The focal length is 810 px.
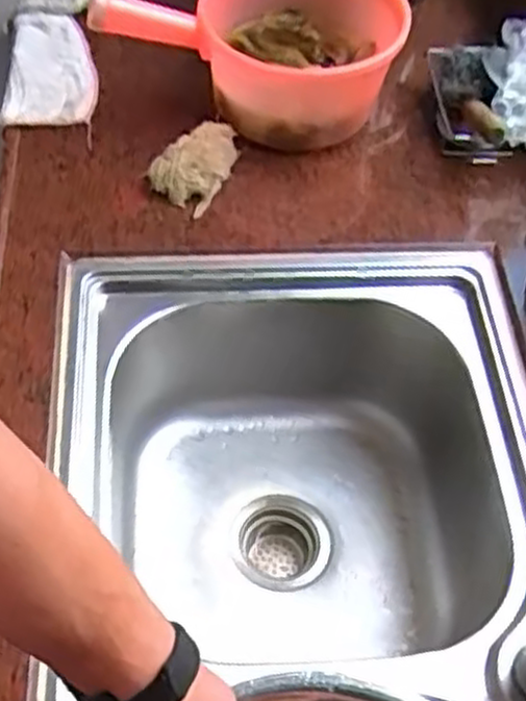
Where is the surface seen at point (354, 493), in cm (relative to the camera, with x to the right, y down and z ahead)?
(10.0, 15.8, 88.2)

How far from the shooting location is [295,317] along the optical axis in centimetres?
85.5

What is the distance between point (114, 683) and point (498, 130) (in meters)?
0.673

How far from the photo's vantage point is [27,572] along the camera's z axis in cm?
35.8

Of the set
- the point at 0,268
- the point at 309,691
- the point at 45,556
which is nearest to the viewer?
the point at 45,556

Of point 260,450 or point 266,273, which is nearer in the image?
point 266,273

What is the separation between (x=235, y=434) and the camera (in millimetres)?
910

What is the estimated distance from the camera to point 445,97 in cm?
91.5

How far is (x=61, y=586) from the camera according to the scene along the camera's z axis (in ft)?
1.210

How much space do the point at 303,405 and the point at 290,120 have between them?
0.304 metres

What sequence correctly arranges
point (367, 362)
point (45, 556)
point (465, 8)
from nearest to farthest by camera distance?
point (45, 556)
point (367, 362)
point (465, 8)

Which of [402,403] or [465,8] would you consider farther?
[465,8]

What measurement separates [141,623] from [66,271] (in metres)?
0.459

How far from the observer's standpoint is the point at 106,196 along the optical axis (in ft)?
2.804

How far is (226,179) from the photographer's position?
858mm

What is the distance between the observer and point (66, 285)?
30.64 inches

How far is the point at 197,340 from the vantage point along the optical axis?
2.764ft

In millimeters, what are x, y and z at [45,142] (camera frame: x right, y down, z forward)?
(-236, -223, 888)

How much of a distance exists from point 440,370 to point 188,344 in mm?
257

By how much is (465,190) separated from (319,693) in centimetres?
55.7

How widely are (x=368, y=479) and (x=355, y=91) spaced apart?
1.319 feet

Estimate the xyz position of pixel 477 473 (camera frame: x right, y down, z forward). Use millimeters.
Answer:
(219, 128, 834)
